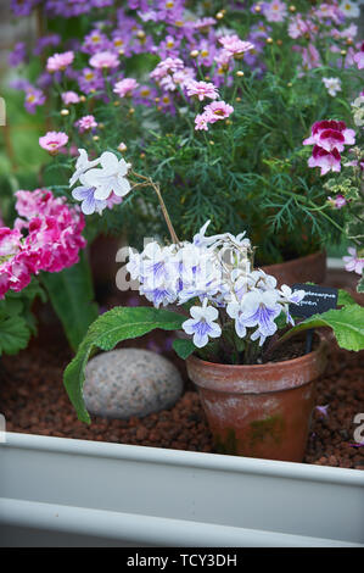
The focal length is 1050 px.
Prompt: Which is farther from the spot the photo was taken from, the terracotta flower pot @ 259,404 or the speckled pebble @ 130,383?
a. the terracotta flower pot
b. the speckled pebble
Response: b.

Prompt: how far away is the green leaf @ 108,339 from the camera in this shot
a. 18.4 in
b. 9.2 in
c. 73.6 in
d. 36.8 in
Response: d.

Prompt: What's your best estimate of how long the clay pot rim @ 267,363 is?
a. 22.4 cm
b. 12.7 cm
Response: b.

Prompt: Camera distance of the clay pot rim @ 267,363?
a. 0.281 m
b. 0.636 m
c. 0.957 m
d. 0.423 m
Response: c.

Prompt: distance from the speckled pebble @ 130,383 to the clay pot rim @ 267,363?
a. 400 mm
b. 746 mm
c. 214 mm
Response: c.

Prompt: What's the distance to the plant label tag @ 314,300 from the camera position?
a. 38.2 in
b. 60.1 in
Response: a.

